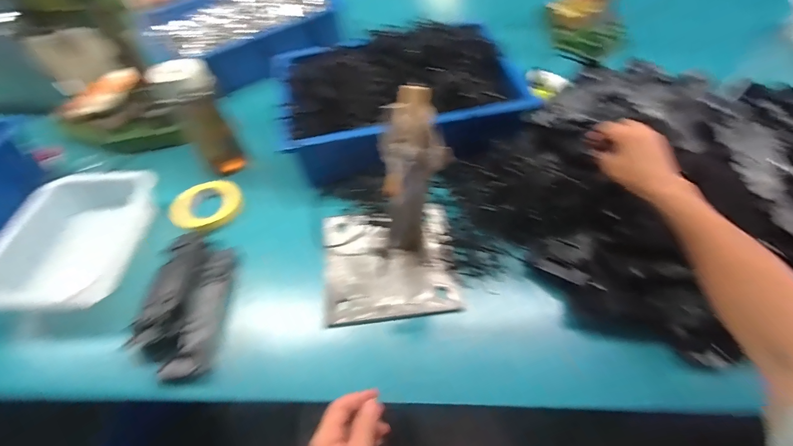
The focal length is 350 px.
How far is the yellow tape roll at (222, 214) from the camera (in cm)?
62.1
